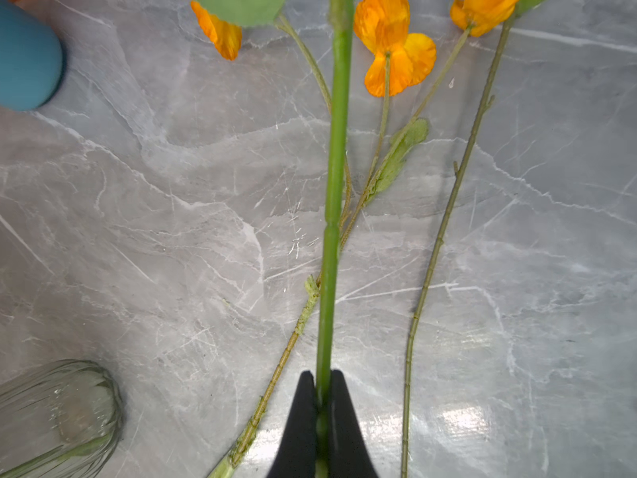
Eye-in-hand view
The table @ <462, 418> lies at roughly 0.196 meters from the camera.
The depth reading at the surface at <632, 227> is 0.179 meters.
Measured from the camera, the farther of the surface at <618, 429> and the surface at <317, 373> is the surface at <618, 429>.
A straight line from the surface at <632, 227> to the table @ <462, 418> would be 0.169 meters long.
